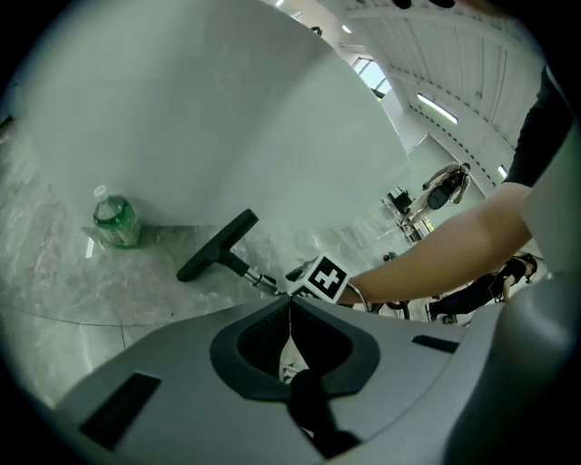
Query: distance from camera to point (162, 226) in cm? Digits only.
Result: 34.4
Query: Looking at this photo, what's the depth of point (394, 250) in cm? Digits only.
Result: 140.2
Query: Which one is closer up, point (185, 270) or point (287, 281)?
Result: point (185, 270)
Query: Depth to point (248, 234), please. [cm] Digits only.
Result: 51.5
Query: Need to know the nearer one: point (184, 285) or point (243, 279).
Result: point (184, 285)
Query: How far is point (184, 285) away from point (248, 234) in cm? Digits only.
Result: 27.8
